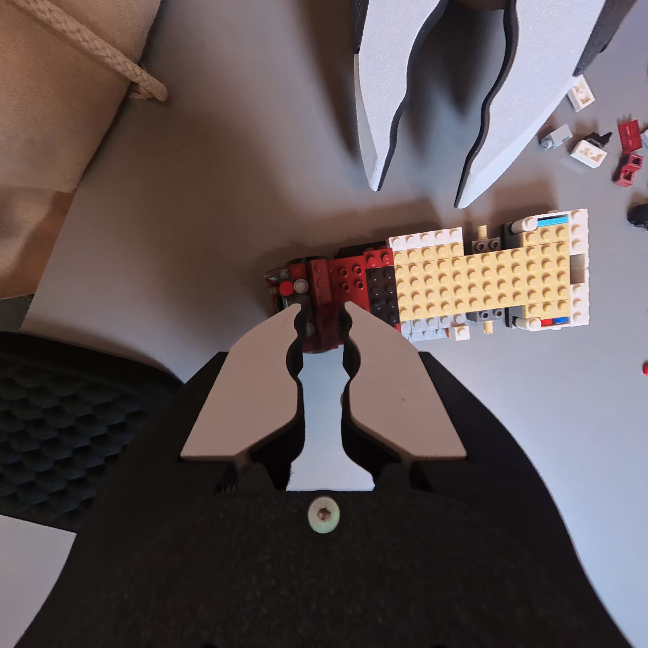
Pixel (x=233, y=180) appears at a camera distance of 6.7 in.
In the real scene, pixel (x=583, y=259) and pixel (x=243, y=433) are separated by 7.7 in, point to point.
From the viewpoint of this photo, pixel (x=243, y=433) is 2.7 in away.
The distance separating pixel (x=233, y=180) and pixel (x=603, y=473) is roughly 12.4 in.
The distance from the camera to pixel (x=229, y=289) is 7.1 in.
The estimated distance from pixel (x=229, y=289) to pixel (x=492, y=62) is 8.1 in.
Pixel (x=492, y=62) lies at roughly 6.2 in from the camera.
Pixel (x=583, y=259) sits 5.9 in from the camera.
